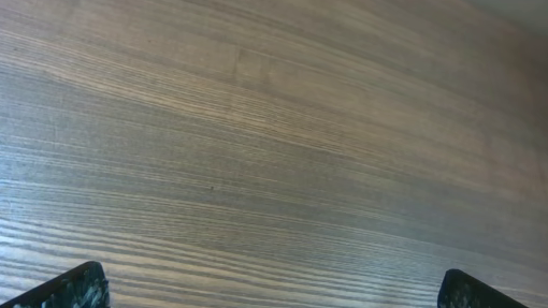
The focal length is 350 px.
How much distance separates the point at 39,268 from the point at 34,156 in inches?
3.40

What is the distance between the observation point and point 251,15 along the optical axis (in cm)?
41.7

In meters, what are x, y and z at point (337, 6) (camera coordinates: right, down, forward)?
(0.089, -0.204, 0.485)

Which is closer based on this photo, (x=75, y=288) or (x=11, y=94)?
(x=75, y=288)

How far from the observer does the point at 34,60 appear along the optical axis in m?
0.301

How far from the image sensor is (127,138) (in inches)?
11.95

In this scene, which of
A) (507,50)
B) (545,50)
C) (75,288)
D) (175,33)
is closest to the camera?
(75,288)

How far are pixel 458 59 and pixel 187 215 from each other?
48.6 centimetres

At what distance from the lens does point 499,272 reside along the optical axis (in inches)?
15.88

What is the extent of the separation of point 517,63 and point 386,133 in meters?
0.380

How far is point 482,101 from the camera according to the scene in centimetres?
52.7

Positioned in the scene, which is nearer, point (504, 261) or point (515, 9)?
point (504, 261)

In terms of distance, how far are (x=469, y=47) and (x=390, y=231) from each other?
0.384 metres

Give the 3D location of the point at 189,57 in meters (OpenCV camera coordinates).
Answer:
(-0.087, -0.099, 0.361)

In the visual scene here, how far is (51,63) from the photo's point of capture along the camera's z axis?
0.999ft

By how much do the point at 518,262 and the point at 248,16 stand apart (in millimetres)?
446

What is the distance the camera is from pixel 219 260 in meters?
0.292

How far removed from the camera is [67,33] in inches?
12.66

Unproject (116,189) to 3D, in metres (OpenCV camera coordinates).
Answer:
(-0.128, 0.029, 0.284)

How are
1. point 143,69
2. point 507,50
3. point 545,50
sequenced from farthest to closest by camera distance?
point 545,50, point 507,50, point 143,69

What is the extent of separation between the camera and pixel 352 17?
1.601 ft

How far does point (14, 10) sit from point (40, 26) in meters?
0.025

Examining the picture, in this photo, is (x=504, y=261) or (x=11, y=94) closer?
(x=11, y=94)
